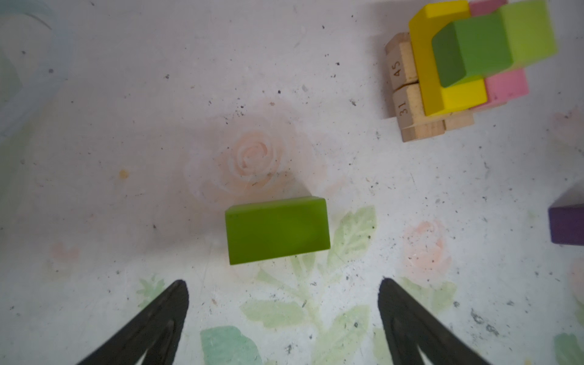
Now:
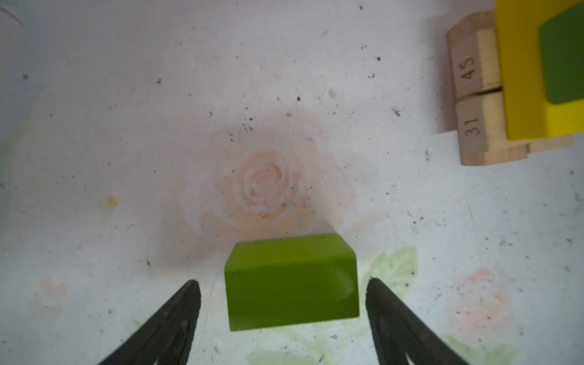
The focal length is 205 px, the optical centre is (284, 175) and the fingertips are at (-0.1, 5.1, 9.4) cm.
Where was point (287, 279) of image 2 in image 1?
[274, 220]
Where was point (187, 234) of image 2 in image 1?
[189, 200]
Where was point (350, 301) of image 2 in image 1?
[323, 237]
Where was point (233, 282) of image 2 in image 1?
[232, 224]
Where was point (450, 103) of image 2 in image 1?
[390, 96]
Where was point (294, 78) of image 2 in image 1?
[275, 76]
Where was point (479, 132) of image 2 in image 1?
[407, 111]
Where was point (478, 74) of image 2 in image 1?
[402, 71]
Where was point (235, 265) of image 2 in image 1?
[233, 210]
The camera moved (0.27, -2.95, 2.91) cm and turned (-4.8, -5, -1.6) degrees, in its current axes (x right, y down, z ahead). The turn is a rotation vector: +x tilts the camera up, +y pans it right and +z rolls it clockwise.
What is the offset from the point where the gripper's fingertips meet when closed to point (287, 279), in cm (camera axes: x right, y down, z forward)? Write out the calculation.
Same point in image 1: (274, 220)
Lens distortion: small
With the camera's turn undone = (274, 220) rotated by (4.8, 5, 1.6) degrees = (291, 202)
Parallax in y = 202 - 279 = -77 px
Pixels from centre = 202 - 175 = 27 px
Depth = (focal length * move down - pixels from centre * move ahead) / parallax = (205 * (-2.95) - 27 * 2.91) / (-77) = (-604.75 - 78.57) / (-77) = -683.32 / (-77) = 8.9 cm
Right of the camera ~ 0.1 cm
Down from the camera ~ 4.2 cm
From the fingertips = (right, down, depth) - fingertips = (0.1, 4.2, 8.9) - (-0.1, 5.1, 9.4) = (0.2, -0.9, -0.5) cm
Between the fingers? maybe
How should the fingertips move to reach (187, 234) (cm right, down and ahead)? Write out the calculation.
Same point in image 1: (189, 200)
Lens distortion: small
With the camera's turn undone = (189, 200) rotated by (4.8, 5, 1.6) degrees = (210, 180)
Parallax in y = 180 - 234 = -54 px
Pixels from centre = 180 - 175 = 5 px
Depth = (focal length * move down - pixels from centre * move ahead) / parallax = (205 * (-2.95) - 5 * 2.91) / (-54) = (-604.75 - 14.55) / (-54) = -619.3 / (-54) = 11.5 cm
Right of the camera ~ -5.4 cm
Down from the camera ~ 3.1 cm
From the fingertips = (right, down, depth) - fingertips = (-5.4, 3.1, 11.5) - (-0.1, 5.1, 9.4) = (-5.3, -2.0, 2.1) cm
Between the fingers? no
